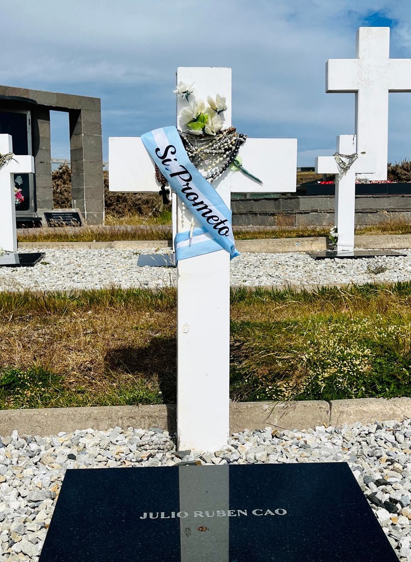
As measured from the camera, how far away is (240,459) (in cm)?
292

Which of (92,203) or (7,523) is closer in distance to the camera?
(7,523)

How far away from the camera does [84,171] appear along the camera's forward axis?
1670 centimetres

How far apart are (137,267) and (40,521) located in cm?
615

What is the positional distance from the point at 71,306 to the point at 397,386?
3.06 metres

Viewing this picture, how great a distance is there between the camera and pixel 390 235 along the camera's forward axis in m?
11.1

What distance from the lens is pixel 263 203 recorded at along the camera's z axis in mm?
14203

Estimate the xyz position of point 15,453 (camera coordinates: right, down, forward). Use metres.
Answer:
(-0.95, 0.86, 3.00)

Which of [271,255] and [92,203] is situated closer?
[271,255]

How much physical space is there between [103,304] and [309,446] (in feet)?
9.77

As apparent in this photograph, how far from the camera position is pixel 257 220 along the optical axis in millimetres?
14230

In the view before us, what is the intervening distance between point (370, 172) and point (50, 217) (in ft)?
29.3

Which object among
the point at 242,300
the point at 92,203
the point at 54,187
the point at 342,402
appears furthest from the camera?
the point at 54,187

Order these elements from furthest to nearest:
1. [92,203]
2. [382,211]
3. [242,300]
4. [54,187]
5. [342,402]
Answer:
1. [54,187]
2. [92,203]
3. [382,211]
4. [242,300]
5. [342,402]

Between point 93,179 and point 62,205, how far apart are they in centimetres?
506

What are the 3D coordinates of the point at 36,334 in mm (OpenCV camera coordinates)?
(-1310, 412, 4681)

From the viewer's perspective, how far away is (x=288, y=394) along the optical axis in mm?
3456

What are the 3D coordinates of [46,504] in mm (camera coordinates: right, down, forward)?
(-670, 943, 2535)

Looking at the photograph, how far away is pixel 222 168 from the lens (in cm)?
289

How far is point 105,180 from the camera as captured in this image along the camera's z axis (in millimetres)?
22648

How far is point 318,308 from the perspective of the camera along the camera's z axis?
5.37 metres

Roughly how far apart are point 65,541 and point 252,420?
1.37m
